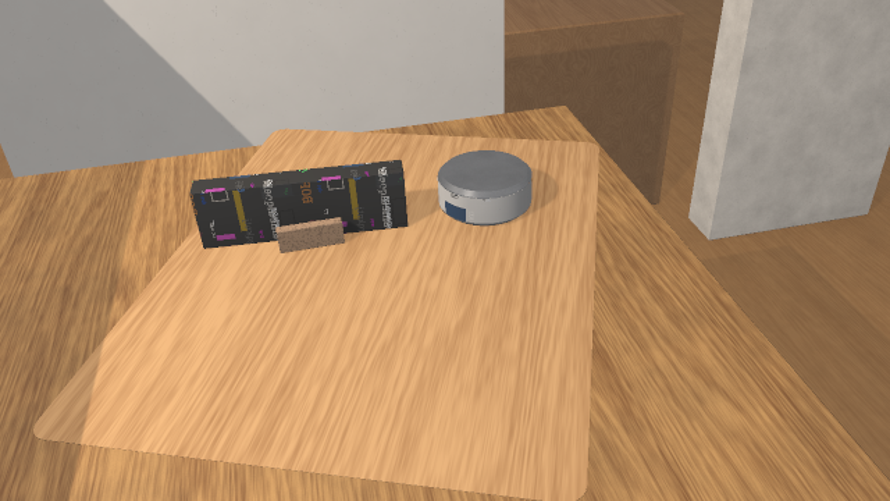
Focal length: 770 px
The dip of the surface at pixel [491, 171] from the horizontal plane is 0°.
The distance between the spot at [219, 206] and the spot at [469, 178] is 21.5 centimeters.
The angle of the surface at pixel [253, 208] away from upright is 0°.
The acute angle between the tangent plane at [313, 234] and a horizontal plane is 89°.
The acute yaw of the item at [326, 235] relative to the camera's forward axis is 78°.
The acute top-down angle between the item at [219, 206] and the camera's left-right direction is 8°.
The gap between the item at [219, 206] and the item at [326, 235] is 0.6 centimeters.
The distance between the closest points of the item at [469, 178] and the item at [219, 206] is 3.2 centimeters.
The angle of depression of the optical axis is 34°.
